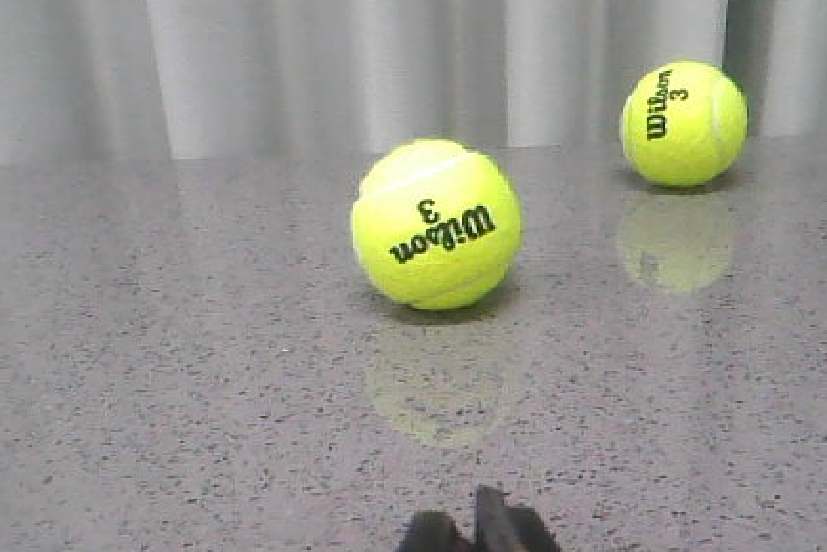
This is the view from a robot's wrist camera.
Is the tennis ball @ (x=436, y=224)'s width bigger than 2.7 cm? Return a boolean. true
